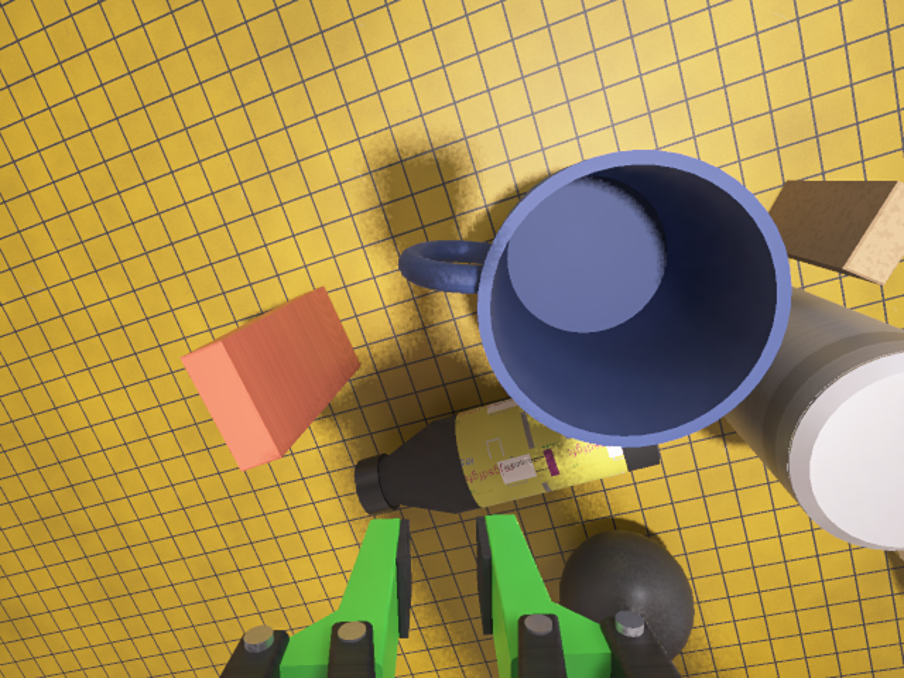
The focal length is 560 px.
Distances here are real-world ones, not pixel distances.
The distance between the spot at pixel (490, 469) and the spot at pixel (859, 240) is 6.6 inches.
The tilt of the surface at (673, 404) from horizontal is 90°.
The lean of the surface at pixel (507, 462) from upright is 78°.
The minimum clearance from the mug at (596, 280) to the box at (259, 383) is 2.4 inches.
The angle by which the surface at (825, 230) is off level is 90°.
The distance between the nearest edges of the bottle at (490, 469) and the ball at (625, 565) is 1.4 inches.
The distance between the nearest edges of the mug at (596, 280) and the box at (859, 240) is 1.3 inches.
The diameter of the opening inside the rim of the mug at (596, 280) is 3.2 inches.
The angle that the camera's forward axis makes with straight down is 17°.
